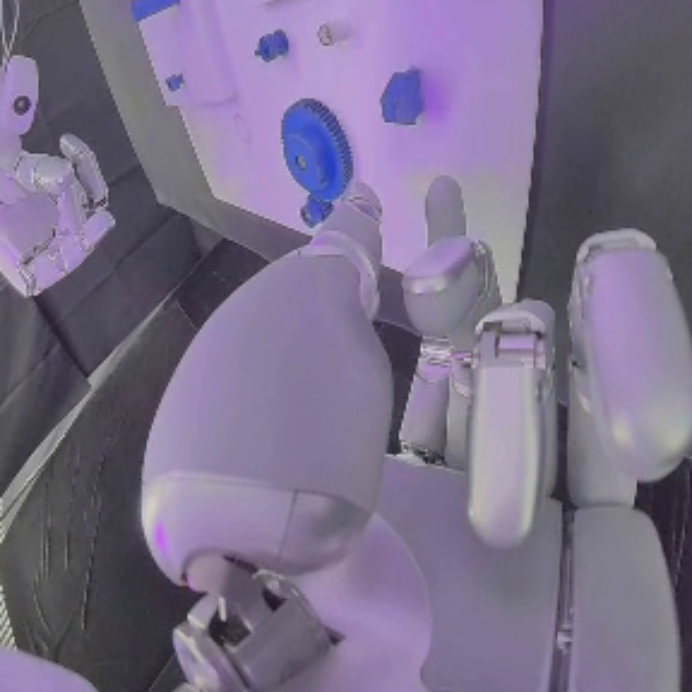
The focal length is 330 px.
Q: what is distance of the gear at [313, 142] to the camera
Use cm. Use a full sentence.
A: From the viewpoint of this photo, the gear at [313, 142] is 18.8 cm away.
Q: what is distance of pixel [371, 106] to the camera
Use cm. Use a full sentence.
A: From the viewpoint of this photo, pixel [371, 106] is 16.3 cm away.
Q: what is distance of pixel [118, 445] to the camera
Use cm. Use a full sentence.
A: From the viewpoint of this photo, pixel [118, 445] is 85.9 cm away.
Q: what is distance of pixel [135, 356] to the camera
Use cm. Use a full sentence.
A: From the viewpoint of this photo, pixel [135, 356] is 106.0 cm away.
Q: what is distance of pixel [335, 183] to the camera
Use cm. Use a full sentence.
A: From the viewpoint of this photo, pixel [335, 183] is 20.9 cm away.
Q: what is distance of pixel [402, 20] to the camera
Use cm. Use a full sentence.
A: From the viewpoint of this photo, pixel [402, 20] is 11.7 cm away.
